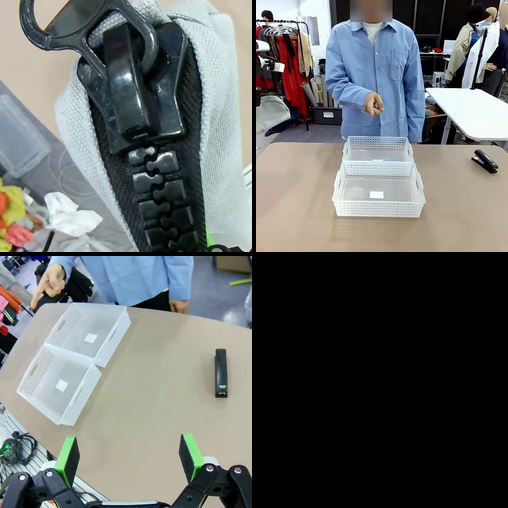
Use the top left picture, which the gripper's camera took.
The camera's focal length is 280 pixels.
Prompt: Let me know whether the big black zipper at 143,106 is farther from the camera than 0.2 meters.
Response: Nope

